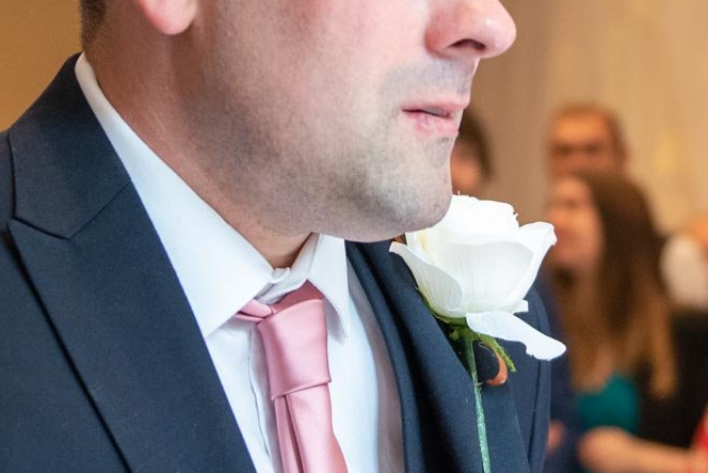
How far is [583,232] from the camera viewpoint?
4.44 meters

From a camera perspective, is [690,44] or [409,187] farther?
[690,44]

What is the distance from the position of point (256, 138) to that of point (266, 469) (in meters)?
0.29

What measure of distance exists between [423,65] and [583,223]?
303 cm

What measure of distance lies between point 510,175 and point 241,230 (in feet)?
26.0

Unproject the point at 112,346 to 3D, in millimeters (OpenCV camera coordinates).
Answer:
(-198, 90, 1401)

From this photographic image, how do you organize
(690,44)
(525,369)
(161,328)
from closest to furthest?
1. (161,328)
2. (525,369)
3. (690,44)

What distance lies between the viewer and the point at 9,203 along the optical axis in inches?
57.2

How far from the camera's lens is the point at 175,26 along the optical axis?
1.49 metres

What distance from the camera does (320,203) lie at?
149 centimetres

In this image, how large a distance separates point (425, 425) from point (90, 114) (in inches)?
16.6

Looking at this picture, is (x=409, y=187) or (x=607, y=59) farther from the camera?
(x=607, y=59)

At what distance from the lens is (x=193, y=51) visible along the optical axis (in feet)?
4.94

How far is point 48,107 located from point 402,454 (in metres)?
0.45

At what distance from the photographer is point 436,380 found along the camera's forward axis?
1.60 meters

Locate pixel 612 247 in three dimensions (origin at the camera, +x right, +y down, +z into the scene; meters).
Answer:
(0.66, 0.03, 4.43)

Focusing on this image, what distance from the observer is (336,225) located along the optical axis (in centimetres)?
152

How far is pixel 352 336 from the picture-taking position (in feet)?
5.40

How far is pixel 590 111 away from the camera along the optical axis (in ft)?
18.3

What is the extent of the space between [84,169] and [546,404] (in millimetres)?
602

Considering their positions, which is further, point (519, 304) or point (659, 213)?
point (659, 213)

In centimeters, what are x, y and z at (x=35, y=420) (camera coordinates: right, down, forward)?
(-25, 14, 134)

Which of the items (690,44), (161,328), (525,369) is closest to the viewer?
(161,328)
